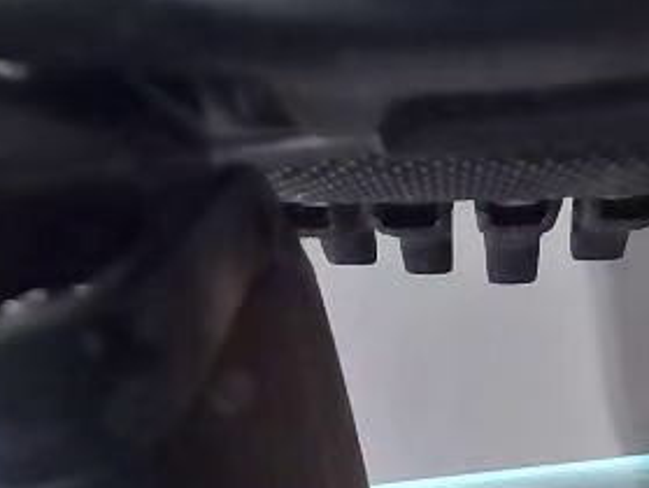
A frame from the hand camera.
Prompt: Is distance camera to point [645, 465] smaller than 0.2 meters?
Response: Yep.

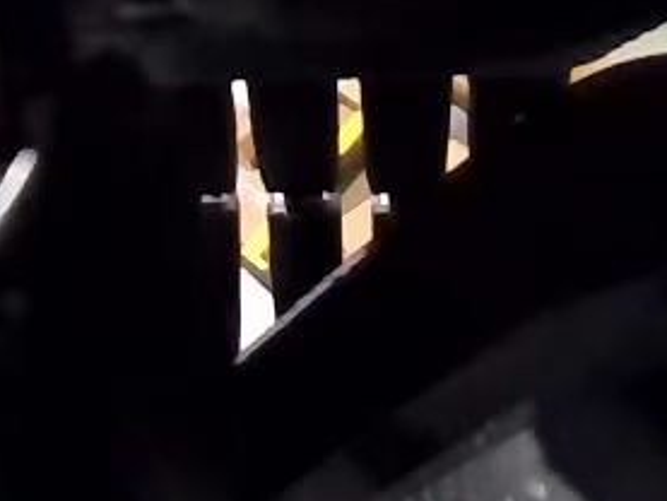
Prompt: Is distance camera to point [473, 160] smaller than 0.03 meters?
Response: Nope.

